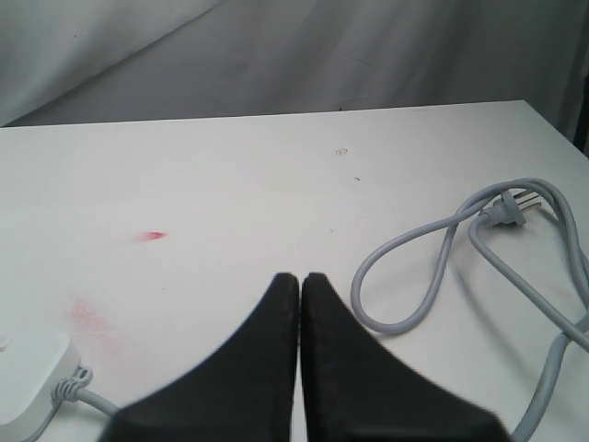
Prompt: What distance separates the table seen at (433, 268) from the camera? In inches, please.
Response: The depth is 15.2 in.

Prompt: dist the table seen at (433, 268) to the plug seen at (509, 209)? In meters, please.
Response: Best guess: 0.087 m.

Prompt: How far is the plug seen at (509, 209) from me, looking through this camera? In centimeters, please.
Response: 40.0 cm from the camera.

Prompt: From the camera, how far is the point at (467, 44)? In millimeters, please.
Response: The camera is 908 mm from the point at (467, 44).

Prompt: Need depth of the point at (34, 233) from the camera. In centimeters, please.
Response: It's roughly 46.2 cm from the lens.

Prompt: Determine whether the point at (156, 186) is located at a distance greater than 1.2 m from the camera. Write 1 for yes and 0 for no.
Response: 0

